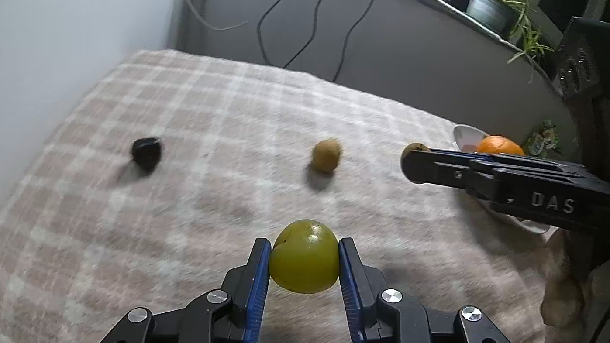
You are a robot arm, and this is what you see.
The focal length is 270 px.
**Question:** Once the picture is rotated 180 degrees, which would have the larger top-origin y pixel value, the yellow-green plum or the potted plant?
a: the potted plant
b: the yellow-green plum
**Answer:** a

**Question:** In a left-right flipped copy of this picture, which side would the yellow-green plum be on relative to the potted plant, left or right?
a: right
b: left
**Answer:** a

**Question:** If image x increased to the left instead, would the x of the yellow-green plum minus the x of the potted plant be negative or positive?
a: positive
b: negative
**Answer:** a

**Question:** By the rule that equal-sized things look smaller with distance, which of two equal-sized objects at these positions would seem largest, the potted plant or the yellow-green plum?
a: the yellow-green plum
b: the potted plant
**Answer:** a

